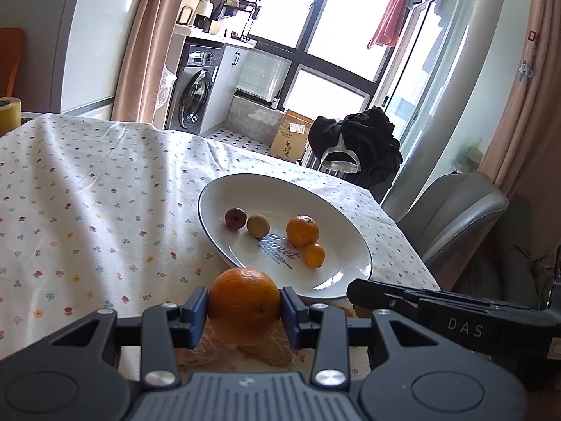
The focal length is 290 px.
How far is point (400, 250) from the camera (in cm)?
44.1
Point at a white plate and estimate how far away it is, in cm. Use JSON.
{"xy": [271, 197], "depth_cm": 38.8}
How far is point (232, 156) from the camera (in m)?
0.51
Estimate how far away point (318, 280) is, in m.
0.31
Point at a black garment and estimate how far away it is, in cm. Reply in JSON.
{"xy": [366, 133], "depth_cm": 117.0}
